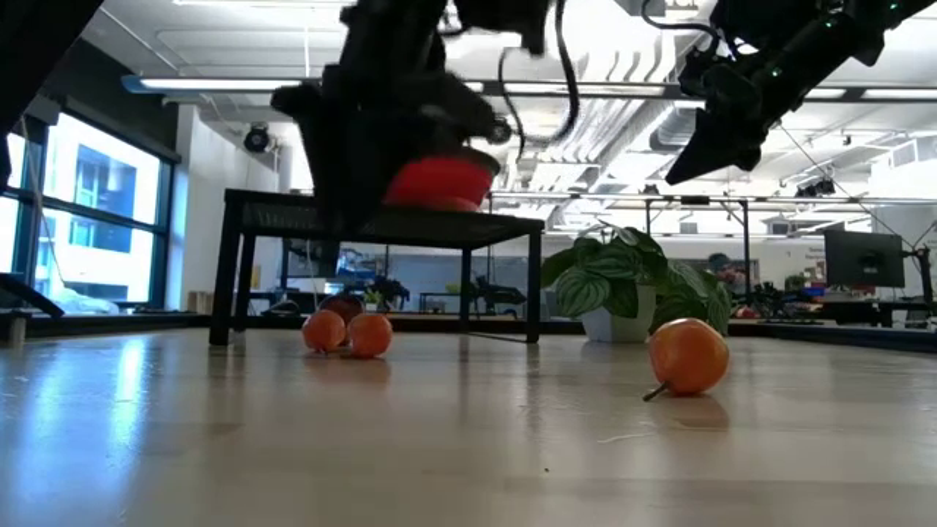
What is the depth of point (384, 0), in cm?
29.4
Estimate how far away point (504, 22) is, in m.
0.315
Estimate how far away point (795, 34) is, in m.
0.463
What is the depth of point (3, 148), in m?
0.387
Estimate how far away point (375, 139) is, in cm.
29.4
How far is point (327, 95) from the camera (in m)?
0.329
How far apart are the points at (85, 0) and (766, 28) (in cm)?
61.0
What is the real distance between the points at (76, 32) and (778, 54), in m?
0.623
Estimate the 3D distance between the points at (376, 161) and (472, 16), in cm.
11.7
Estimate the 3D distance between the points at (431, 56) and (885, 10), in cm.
43.4
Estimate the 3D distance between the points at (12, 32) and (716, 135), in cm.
61.0
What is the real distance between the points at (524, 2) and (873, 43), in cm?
36.4
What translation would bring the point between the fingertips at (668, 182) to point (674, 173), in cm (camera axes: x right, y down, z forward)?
0.3, -0.8, -0.8
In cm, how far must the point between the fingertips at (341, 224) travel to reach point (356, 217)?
2.1
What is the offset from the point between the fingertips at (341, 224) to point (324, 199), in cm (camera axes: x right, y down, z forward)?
-1.3, -1.7, 0.2
